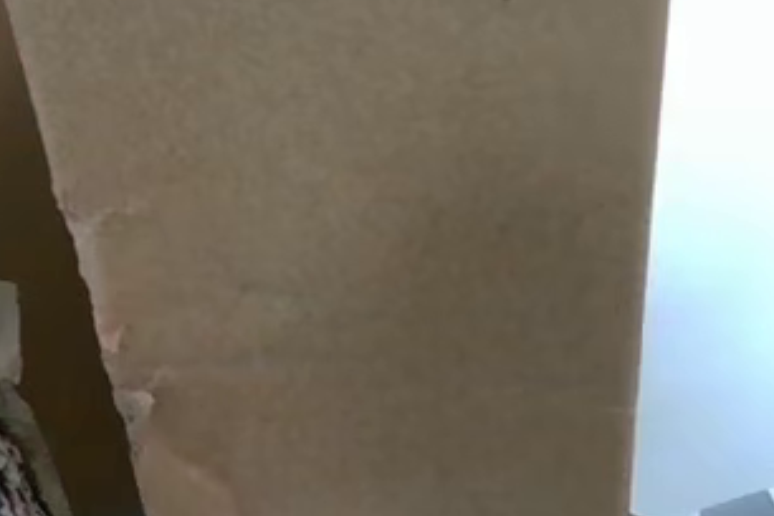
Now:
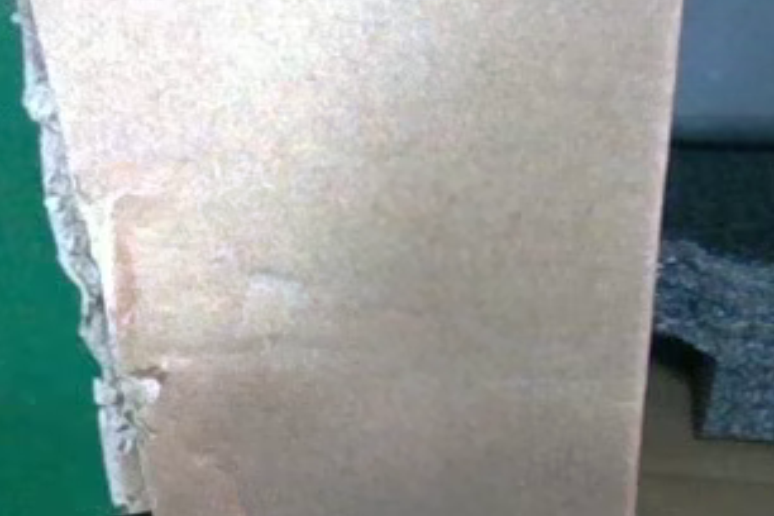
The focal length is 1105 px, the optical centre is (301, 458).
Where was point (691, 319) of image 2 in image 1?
out of view
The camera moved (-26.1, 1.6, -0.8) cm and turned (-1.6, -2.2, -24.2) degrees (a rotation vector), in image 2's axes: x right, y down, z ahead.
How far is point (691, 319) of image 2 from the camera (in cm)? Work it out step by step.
Same point in image 1: out of view, so can't triangulate
Depth ≈ 40.0 cm
